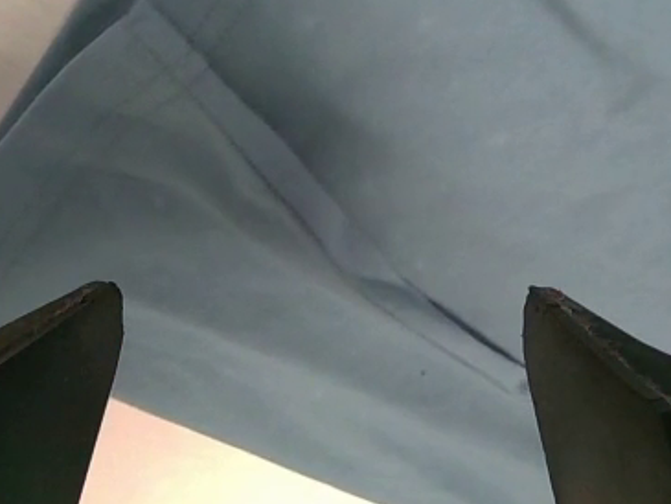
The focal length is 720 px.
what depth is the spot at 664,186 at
Seen from the camera, the spot at 664,186 lies at a depth of 23.6 cm.
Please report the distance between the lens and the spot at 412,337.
Relative to the camera, the spot at 412,337 sits at a depth of 25.7 cm.
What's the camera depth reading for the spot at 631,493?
Measured from the camera, the spot at 631,493 is 9.3 cm away.
